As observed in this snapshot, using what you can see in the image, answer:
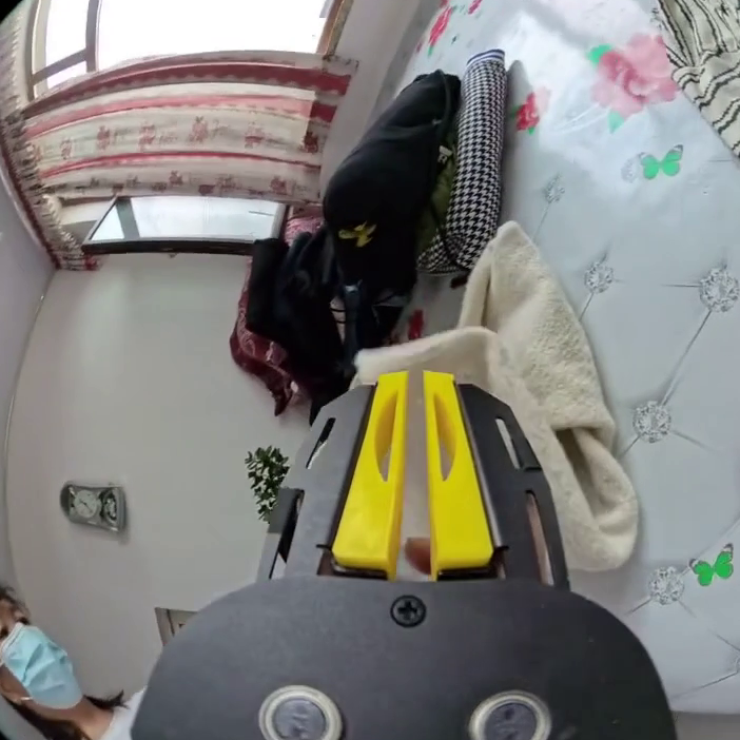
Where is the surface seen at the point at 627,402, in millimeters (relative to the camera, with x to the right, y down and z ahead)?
(288, 34, 250)

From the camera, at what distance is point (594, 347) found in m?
0.30

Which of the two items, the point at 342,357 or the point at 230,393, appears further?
the point at 230,393

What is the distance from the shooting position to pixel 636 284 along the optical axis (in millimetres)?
243

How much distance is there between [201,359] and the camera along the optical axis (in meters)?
2.37

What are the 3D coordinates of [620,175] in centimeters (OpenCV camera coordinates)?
(31.6, -26.1, 24.5)

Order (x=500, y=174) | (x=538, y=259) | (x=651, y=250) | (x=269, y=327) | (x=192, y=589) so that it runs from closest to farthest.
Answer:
(x=651, y=250), (x=538, y=259), (x=500, y=174), (x=269, y=327), (x=192, y=589)

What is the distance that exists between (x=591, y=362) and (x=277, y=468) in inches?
73.93

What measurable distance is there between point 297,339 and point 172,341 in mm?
1928

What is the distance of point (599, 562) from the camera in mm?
198

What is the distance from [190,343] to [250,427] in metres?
0.91

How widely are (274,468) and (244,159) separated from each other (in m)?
2.20

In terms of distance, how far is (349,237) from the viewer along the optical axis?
2.102 feet

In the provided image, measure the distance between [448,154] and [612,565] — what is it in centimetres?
69.1

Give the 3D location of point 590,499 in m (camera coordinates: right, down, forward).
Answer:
(0.251, 0.148, 0.258)

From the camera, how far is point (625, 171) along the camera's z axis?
23.6 cm

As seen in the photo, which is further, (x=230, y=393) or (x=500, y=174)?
(x=230, y=393)

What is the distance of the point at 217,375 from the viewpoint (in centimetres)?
240.3

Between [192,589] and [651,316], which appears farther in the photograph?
[192,589]

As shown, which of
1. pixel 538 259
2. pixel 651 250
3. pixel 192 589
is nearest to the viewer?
pixel 651 250

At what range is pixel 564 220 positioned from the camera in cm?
34.9

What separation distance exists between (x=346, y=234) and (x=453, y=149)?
29.5 cm

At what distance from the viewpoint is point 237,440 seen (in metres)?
2.33
